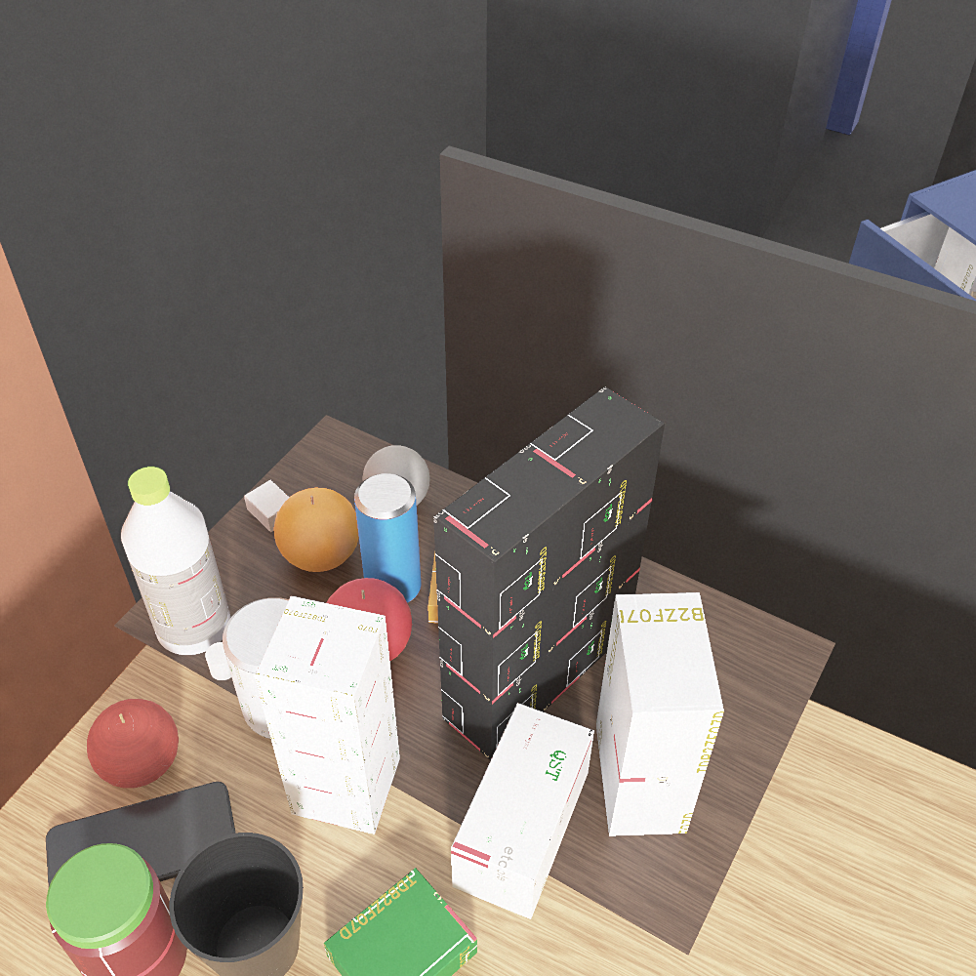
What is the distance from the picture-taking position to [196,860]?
794mm

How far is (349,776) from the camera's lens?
2.746ft

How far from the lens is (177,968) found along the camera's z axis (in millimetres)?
816

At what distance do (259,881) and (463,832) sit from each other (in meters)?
0.158

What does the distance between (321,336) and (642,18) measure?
38.95 inches

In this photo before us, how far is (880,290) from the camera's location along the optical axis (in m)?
1.074

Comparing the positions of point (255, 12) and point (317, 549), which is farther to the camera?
point (255, 12)

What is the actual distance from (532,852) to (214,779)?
0.285m

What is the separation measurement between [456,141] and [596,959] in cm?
252.9

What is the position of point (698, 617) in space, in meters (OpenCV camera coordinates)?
(0.153, 0.094, 0.818)

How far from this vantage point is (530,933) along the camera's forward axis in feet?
2.790

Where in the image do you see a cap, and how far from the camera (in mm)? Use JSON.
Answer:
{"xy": [218, 662], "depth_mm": 981}

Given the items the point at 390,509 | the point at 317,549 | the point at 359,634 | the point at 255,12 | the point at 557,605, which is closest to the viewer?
the point at 359,634

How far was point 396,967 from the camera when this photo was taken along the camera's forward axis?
80.4cm

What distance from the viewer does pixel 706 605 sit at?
1058mm

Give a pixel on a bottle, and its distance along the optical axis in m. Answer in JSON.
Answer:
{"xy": [174, 565], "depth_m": 0.925}

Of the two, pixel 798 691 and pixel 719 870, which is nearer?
pixel 719 870

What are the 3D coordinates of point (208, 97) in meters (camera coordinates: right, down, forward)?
(-0.786, -1.099, 3.159)

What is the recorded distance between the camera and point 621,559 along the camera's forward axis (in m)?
0.922
